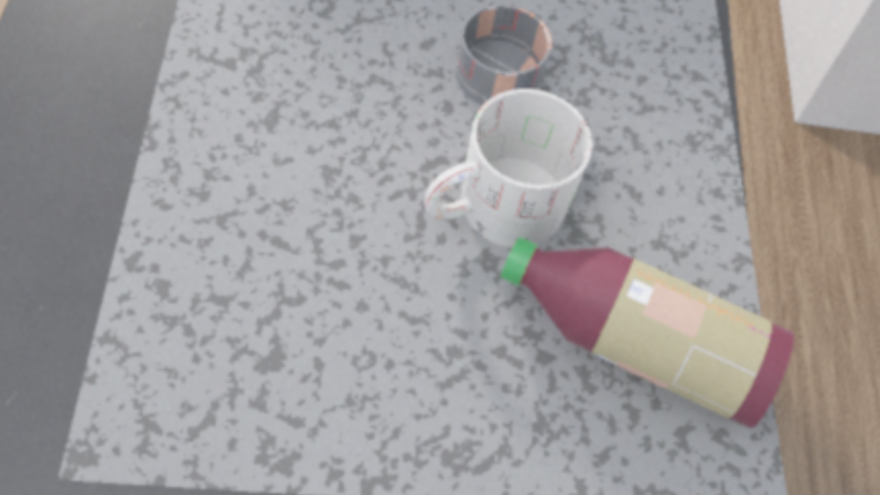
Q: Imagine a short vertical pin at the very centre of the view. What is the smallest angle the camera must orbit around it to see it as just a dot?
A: 30°.
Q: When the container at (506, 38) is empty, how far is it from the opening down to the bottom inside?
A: 0.04 meters.
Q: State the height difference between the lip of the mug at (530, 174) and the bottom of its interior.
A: 0.08 meters.
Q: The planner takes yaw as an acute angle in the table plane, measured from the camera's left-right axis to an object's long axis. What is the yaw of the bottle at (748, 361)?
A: 26°.
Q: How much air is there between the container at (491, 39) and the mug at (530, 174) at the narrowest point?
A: 0.04 meters.
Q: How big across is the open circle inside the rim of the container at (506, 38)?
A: 0.06 meters.
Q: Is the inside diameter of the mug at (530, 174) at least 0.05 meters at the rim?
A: Yes.
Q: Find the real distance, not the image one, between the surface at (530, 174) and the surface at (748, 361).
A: 0.21 meters.
